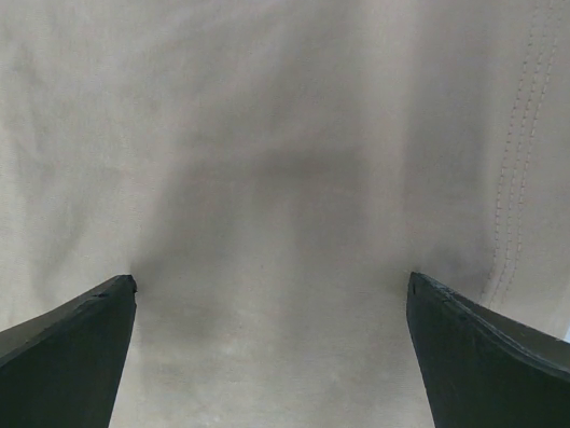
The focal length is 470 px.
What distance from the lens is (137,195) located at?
0.14m

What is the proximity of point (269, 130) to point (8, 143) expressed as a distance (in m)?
0.09

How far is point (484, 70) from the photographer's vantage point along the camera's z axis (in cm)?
13.7

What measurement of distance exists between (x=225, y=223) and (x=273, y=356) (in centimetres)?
4.8

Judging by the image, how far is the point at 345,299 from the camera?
0.490 ft

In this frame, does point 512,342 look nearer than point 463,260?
Yes

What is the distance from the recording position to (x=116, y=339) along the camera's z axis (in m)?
0.13

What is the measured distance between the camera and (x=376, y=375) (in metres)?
0.15

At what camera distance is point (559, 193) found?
0.465 ft

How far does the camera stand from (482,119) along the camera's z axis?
0.455ft

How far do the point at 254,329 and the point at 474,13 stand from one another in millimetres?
116

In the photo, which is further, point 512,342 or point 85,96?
point 85,96

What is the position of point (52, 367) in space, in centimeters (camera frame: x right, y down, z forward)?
(-4.8, 3.1, 9.2)

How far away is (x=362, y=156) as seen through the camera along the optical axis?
142 millimetres

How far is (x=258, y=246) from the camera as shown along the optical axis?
14.7 cm

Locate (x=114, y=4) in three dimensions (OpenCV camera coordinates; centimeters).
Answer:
(-5.1, -6.2, 13.9)

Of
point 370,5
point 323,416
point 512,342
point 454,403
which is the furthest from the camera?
point 323,416

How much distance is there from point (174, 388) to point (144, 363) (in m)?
0.01

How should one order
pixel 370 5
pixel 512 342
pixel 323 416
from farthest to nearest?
pixel 323 416
pixel 370 5
pixel 512 342

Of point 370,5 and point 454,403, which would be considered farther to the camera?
point 370,5

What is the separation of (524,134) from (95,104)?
12.9cm

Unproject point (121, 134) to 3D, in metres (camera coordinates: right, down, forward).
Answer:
(-0.050, -0.024, 0.142)

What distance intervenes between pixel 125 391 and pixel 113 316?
0.05 m
